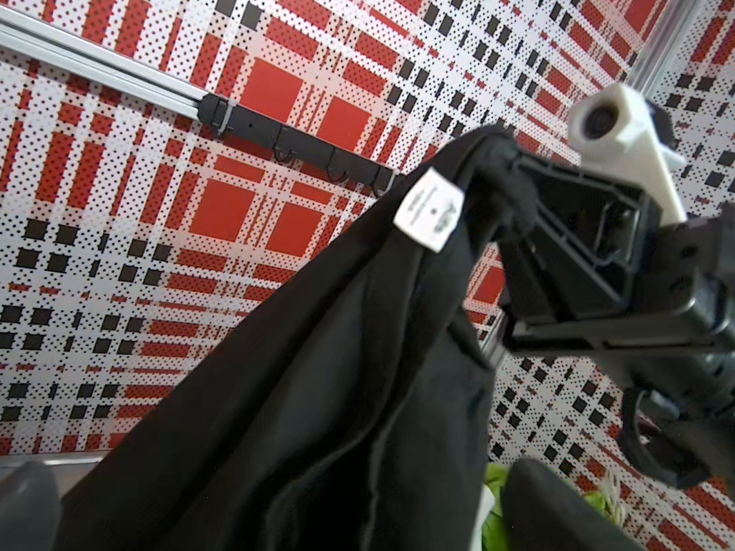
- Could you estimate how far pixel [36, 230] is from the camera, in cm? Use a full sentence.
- The estimated depth of pixel [36, 230] from the camera is 43.4 centimetres.
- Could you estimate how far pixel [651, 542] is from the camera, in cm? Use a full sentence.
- The estimated depth of pixel [651, 542] from the camera is 85.5 centimetres.
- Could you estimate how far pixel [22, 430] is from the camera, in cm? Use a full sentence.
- The estimated depth of pixel [22, 430] from the camera is 54.0 centimetres.
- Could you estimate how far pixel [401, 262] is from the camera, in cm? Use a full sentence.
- The estimated depth of pixel [401, 262] from the camera is 16.1 centimetres.
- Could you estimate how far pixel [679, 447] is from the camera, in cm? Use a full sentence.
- The estimated depth of pixel [679, 447] from the camera is 28.0 centimetres.
